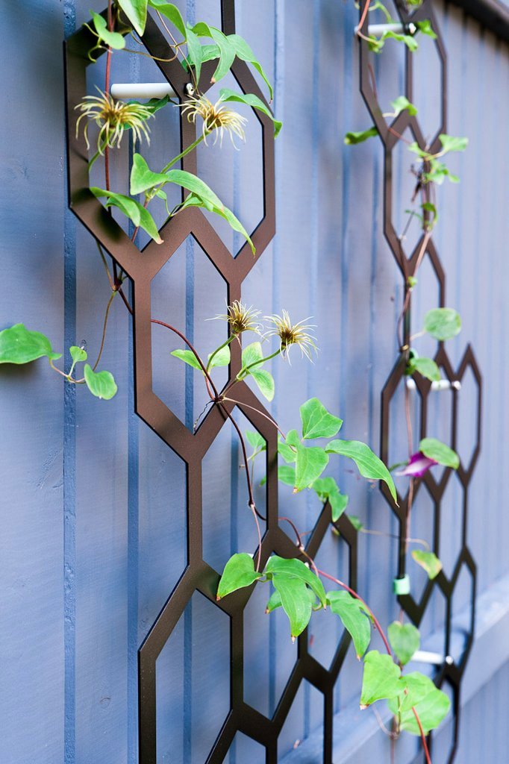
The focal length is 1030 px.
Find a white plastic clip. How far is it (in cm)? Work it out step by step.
Pixel: (141, 90)
Edges: (110, 90), (174, 91)
Size in the image = sqrt((174 - 110)^2 + (91 - 90)^2) = 64 px
Physical size: about 4.8 cm
Depth = focal length * physical size / size in the image = 1030 * 4.8 / 64 = 77.2 cm
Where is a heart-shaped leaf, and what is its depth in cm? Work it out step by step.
Pixel: (351, 618)
Edges: (337, 592), (367, 648)
Size in the image = sqrt((367 - 337)^2 + (648 - 592)^2) = 64 px
Physical size: about 5.5 cm
Depth = focal length * physical size / size in the image = 1030 * 5.5 / 64 = 88.5 cm
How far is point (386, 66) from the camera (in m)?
1.16
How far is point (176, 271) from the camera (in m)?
0.89
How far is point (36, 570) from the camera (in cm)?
78.3
